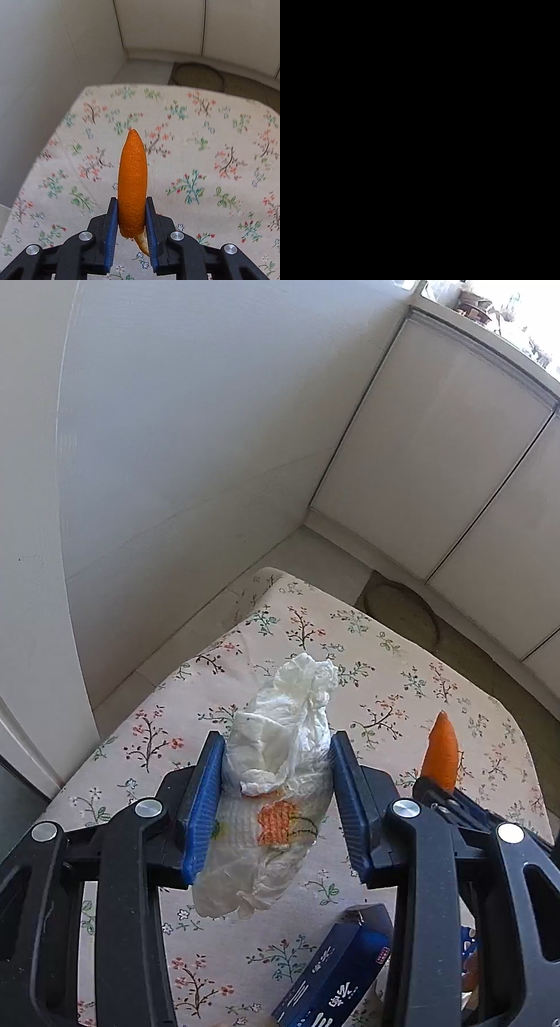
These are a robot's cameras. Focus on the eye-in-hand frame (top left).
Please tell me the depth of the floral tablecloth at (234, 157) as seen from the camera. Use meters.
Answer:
Somewhere near 0.238 m.
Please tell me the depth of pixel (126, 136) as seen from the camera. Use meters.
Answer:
Somewhere near 0.279 m.
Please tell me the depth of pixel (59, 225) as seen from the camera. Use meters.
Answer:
Somewhere near 0.209 m.
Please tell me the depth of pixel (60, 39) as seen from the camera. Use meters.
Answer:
Somewhere near 0.427 m.
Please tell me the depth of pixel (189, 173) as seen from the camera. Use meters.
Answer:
Somewhere near 0.231 m.
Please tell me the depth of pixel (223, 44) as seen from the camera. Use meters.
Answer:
Somewhere near 0.647 m.
